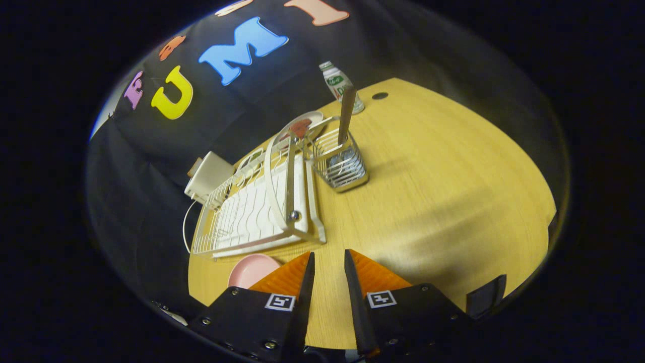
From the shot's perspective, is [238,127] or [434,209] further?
[238,127]

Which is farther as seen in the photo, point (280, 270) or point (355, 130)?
point (355, 130)

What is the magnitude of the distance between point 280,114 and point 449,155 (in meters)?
0.631

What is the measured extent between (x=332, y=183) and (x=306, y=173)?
101mm

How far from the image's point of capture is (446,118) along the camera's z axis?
243mm

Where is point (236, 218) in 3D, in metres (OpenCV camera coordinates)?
(-0.258, 0.098, 0.414)

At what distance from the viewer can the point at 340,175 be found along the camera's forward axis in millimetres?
268

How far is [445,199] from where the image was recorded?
0.177 m

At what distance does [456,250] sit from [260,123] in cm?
77.8

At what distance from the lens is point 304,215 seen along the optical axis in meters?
0.284

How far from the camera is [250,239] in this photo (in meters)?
0.332

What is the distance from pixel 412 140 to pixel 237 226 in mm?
472

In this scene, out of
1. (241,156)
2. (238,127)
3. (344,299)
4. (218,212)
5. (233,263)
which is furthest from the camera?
(241,156)

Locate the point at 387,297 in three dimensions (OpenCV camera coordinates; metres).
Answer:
(0.032, 0.065, 0.064)

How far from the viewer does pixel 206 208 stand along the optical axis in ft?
1.412

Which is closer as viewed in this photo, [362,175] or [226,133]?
[362,175]

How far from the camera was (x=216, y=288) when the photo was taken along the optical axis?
0.303 meters

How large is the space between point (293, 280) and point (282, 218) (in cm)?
9.5

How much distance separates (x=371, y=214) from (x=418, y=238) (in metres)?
0.078

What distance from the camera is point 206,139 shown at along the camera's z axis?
63.3cm

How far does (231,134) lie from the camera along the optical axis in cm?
64.6

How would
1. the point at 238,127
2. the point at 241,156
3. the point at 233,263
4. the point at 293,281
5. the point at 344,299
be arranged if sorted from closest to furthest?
1. the point at 293,281
2. the point at 344,299
3. the point at 233,263
4. the point at 238,127
5. the point at 241,156

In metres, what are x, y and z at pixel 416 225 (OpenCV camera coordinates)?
(0.113, 0.053, 0.182)
